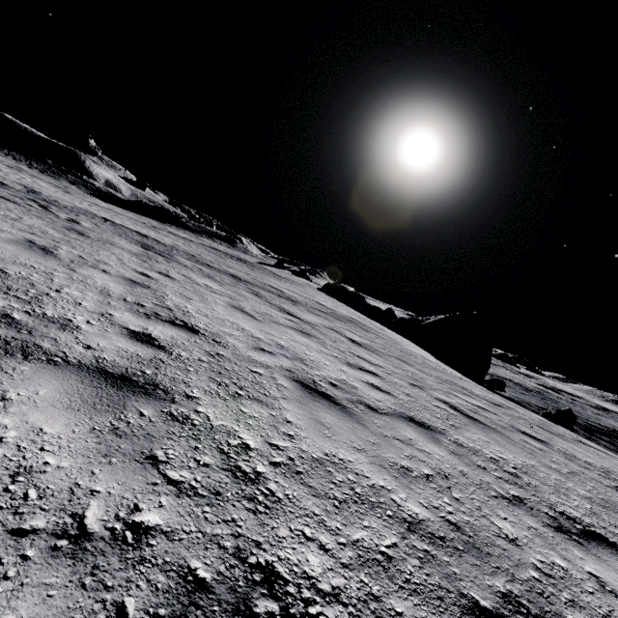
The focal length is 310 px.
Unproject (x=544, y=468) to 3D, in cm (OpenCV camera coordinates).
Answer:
(392, 266, 515)

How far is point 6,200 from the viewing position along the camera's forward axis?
9359mm

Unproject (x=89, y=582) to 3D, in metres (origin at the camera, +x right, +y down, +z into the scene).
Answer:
(-0.89, 1.11, 1.25)

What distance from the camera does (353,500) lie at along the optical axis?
7.96 feet

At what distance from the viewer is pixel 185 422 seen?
8.25 feet

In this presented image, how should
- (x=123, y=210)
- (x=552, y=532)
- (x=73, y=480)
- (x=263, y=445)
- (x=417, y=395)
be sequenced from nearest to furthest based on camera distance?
1. (x=73, y=480)
2. (x=263, y=445)
3. (x=552, y=532)
4. (x=417, y=395)
5. (x=123, y=210)

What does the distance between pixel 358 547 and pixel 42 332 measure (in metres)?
3.29

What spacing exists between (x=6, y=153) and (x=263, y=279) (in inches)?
1855

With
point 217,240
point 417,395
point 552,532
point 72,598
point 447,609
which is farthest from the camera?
point 217,240

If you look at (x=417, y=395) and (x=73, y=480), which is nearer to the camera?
(x=73, y=480)

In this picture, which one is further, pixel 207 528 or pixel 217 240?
pixel 217 240

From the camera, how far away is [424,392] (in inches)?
281

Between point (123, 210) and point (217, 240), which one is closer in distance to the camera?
point (123, 210)

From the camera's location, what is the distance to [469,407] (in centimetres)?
756

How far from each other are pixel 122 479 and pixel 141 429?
19.4 inches

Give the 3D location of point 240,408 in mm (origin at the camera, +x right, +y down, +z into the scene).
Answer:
(-680, 999, 3088)

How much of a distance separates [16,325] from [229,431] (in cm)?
224

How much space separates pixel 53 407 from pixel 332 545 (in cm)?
204

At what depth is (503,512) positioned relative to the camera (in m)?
3.22

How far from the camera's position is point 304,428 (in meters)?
3.24

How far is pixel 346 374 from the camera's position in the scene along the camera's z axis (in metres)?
6.01

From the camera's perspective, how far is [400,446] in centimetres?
378

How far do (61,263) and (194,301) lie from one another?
2.35 m
